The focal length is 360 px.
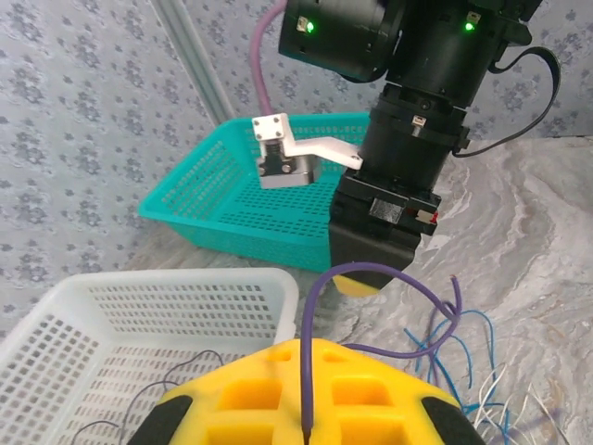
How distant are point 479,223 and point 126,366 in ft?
1.603

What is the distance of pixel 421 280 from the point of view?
43.1 cm

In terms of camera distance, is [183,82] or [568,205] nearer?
[568,205]

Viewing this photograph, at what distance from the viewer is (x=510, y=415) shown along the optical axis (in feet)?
1.008

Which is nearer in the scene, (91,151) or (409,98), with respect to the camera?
(409,98)

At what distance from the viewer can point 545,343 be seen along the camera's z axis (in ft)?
1.113

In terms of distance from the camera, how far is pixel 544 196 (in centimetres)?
46.4

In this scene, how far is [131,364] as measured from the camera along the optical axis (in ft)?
1.519

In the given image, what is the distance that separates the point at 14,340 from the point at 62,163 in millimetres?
271

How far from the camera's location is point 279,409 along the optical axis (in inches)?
2.37

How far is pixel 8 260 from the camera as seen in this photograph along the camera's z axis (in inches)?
19.79

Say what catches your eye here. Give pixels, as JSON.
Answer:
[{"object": "purple cable", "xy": [307, 352]}]

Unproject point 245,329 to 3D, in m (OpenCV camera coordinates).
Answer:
(-0.064, 0.122, 0.416)

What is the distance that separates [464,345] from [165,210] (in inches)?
17.94

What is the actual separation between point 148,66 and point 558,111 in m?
0.716

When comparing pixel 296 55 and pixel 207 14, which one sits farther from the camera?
pixel 207 14

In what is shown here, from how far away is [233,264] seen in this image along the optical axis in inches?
21.57

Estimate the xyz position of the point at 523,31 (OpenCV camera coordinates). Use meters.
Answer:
(0.127, -0.110, 0.205)
